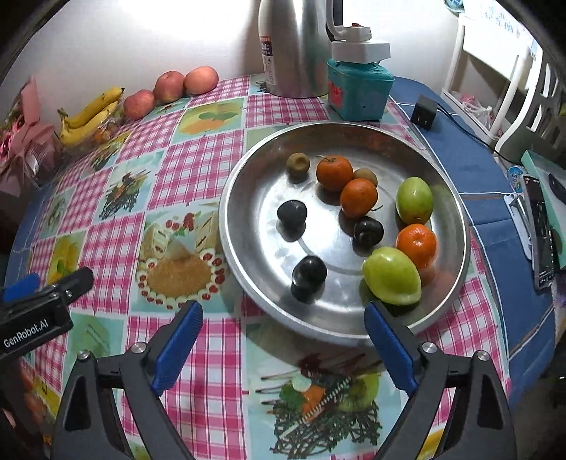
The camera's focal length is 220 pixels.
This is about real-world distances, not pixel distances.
measured distance the point at (312, 173) to the point at (291, 430) - 9.2in
distance between the point at (102, 300) and the point at (327, 314) - 9.2in
lens-to-point at (312, 173) distance - 8.7in
nearer the camera, the point at (398, 166) or the point at (327, 314) - The point at (327, 314)
measured depth of the point at (146, 353) - 2.5in
